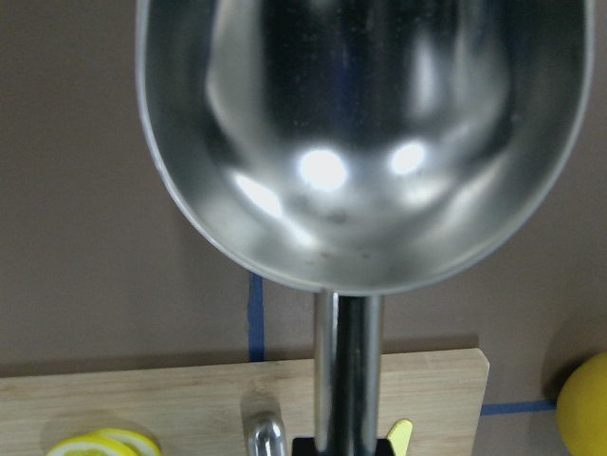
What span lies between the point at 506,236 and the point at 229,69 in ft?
0.296

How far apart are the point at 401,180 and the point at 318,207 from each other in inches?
1.06

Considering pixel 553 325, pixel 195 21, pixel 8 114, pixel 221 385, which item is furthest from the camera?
pixel 553 325

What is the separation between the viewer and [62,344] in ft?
0.873

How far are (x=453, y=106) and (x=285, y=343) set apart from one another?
19.4 cm

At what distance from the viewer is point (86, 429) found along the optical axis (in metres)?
0.271

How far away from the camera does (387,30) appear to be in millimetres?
129

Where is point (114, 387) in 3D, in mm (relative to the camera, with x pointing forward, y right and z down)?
(264, -115, 97)

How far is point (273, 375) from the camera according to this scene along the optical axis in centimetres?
27.2

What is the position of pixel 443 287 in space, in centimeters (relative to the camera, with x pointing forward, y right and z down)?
(27.4, 8.7, 3.8)

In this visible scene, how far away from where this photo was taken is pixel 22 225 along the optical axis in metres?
0.234

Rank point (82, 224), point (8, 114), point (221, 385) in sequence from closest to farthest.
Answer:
point (8, 114) < point (82, 224) < point (221, 385)

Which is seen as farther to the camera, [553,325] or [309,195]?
[553,325]

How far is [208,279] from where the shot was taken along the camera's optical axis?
0.257 meters

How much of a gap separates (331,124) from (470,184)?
4.5cm

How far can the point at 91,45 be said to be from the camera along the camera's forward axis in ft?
0.662

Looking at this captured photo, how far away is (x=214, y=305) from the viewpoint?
265 mm

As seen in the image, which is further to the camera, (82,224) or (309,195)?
(82,224)

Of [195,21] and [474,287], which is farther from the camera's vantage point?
[474,287]

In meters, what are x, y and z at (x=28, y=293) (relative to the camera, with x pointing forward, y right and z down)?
(0.250, -0.158, 0.038)

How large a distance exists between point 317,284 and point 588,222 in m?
0.232

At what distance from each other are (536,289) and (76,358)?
293 mm

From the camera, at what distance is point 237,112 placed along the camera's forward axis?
0.422 ft
